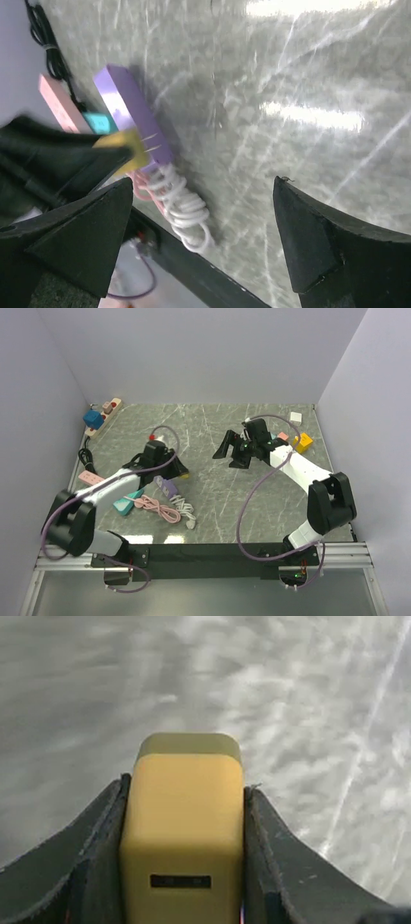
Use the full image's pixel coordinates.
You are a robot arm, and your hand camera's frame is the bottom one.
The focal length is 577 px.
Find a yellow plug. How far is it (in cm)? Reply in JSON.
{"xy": [182, 829], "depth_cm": 11.4}
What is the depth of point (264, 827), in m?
0.113
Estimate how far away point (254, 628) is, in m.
0.267
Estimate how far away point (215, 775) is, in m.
0.129
